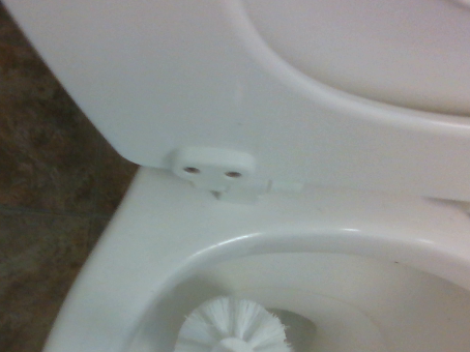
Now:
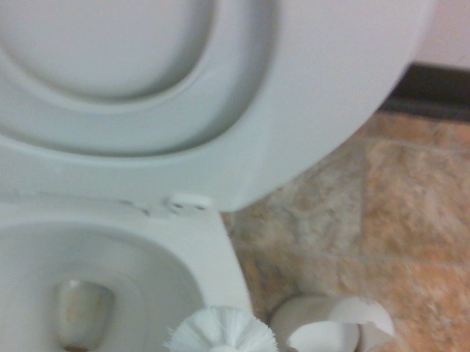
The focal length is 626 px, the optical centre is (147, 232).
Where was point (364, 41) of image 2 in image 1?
out of view
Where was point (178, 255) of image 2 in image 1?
out of view
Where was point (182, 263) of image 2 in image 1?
out of view
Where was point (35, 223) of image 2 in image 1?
[286, 234]
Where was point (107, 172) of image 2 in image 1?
out of view
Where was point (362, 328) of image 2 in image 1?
out of view
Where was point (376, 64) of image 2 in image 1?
out of view
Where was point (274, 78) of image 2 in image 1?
out of view
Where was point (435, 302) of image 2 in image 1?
out of view
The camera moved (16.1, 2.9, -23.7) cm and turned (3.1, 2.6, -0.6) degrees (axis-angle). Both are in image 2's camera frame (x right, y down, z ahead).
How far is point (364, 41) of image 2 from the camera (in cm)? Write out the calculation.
In image 1: out of view, so can't triangulate
Depth: about 34.2 cm
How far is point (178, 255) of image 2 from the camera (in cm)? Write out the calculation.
In image 1: out of view, so can't triangulate
Depth: about 57.3 cm
